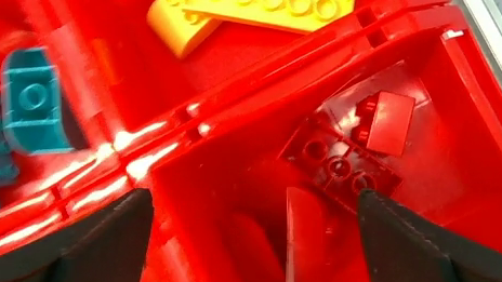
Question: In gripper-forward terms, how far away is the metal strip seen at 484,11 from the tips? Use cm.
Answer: 15.0

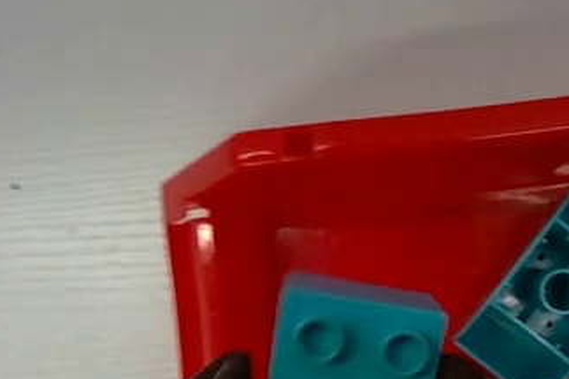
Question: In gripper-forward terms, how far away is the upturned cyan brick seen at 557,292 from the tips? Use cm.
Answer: 4.4

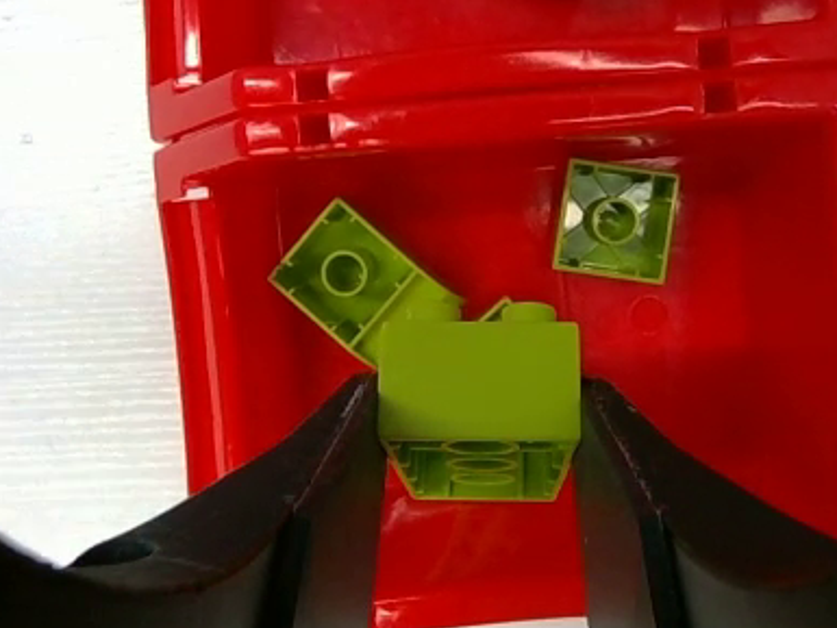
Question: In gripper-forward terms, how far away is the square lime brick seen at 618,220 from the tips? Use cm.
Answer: 8.9

